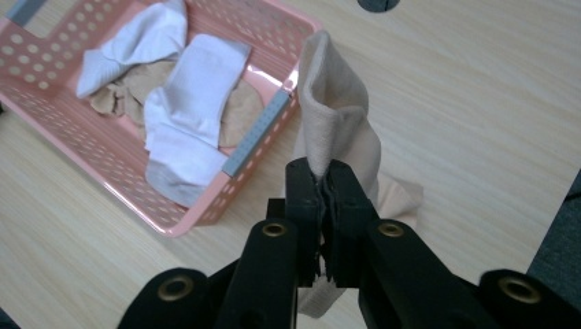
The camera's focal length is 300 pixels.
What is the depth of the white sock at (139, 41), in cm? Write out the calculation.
Physical size ≈ 13.7 cm
Edge pixels: (82, 66), (185, 22)
Apparent size = √((185 − 82)² + (66 − 22)²) = 112 px
Distance from the camera = focal length × physical size / apparent size = 300 × 13.7 / 112 = 36.7 cm
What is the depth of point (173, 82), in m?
0.32
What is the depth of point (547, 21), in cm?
30.1
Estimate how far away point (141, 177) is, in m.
0.31
